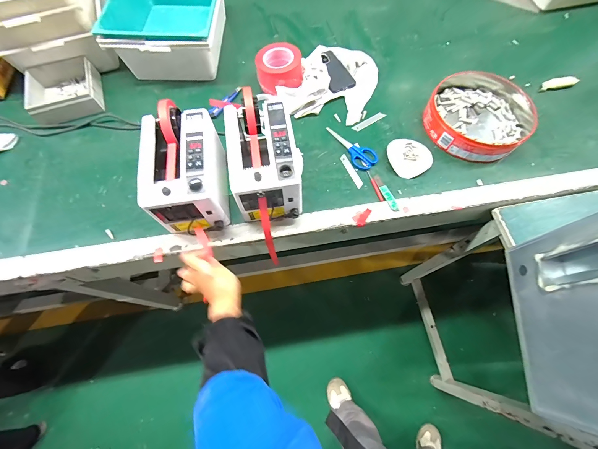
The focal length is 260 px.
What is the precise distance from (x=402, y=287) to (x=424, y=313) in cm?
15.4

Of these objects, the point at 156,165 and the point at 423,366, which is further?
the point at 423,366

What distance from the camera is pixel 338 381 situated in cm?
110.6

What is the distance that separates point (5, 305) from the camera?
3.607 ft

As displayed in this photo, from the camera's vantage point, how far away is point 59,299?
1.12 metres

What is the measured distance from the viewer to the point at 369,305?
1.23 meters

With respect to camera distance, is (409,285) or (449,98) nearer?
(449,98)

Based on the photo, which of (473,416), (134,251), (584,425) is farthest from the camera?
(473,416)

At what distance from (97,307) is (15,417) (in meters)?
0.46

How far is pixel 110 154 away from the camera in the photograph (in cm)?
68.3

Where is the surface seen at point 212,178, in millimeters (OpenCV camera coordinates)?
(-172, -92, 523)

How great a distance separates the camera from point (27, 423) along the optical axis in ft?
3.37

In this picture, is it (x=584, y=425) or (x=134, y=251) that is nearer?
(x=584, y=425)

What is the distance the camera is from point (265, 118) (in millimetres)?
542

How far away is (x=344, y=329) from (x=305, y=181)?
0.80 m

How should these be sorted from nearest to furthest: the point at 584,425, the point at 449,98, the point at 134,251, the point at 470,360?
the point at 584,425, the point at 134,251, the point at 449,98, the point at 470,360

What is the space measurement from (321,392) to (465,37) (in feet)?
4.60

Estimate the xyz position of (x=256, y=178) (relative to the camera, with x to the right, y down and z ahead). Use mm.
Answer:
(-79, -86, 490)

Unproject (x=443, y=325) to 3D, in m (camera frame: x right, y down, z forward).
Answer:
(0.671, 0.467, 1.229)

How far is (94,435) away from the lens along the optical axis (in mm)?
1054

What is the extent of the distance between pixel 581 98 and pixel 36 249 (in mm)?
1423

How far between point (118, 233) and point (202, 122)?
0.32m

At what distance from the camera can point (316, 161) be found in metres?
0.67
